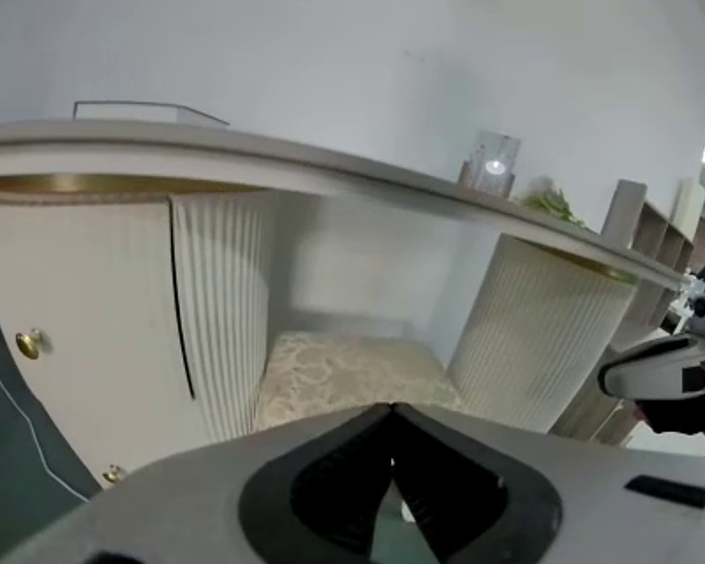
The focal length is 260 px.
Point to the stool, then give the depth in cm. 346,372, 44.7 cm
